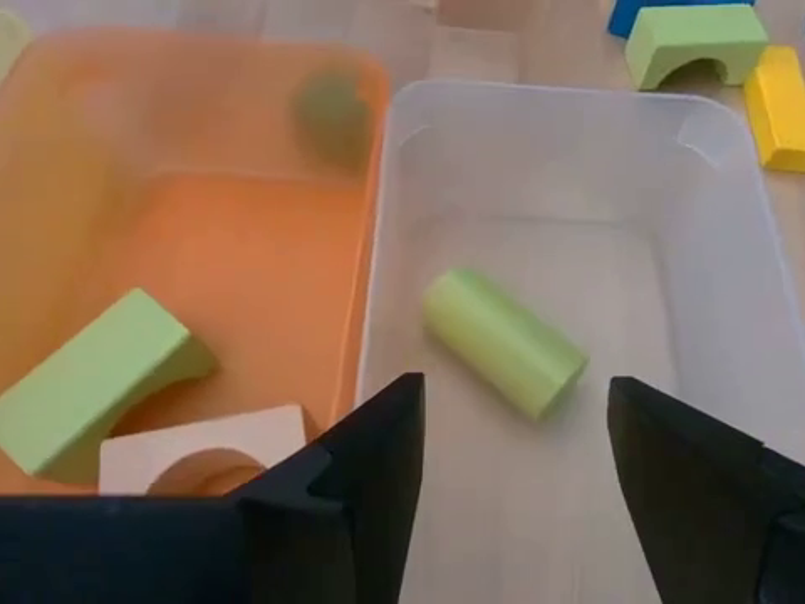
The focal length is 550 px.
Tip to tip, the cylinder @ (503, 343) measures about 6 centimetres.
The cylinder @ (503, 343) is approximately 3 centimetres in width.
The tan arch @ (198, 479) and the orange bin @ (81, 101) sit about 15 centimetres from each other.
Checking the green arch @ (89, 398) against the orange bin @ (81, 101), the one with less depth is the green arch.
